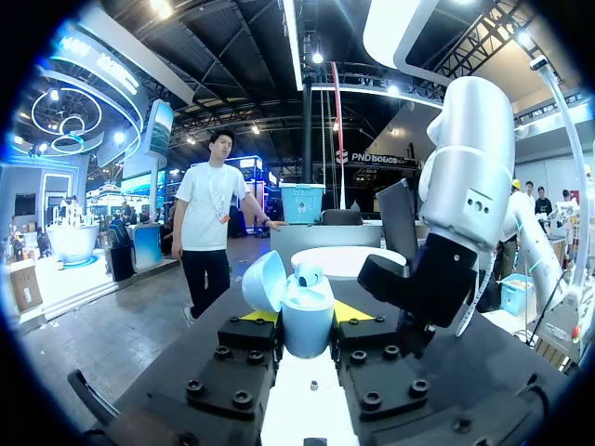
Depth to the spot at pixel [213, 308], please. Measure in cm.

42.9 centimetres

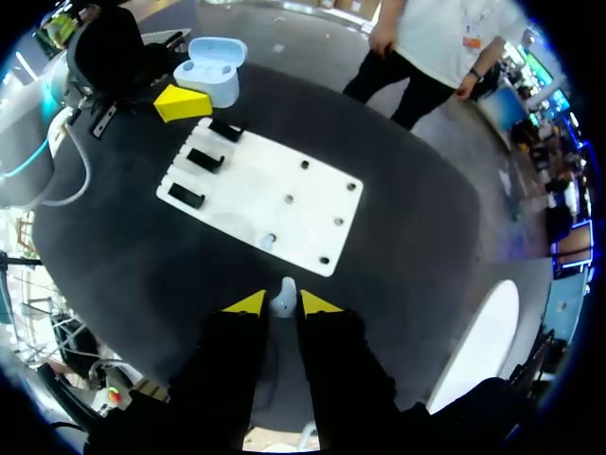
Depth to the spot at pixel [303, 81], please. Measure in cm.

33.8 centimetres

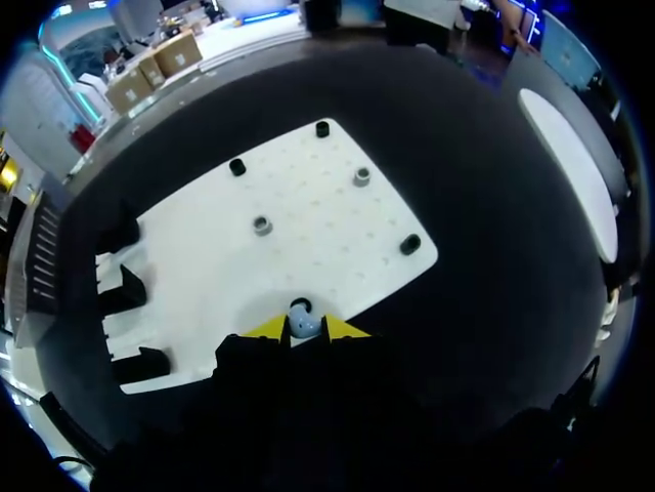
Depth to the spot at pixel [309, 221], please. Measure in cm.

14.8 centimetres

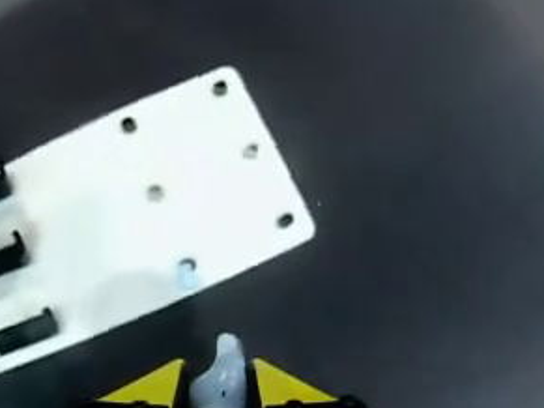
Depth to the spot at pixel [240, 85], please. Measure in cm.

32.1 centimetres

